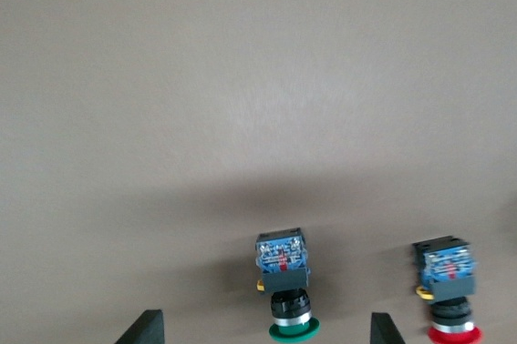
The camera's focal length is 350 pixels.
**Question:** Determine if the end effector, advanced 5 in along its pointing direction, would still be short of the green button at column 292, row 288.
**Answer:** No.

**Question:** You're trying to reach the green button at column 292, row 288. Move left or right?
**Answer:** Right, I think.

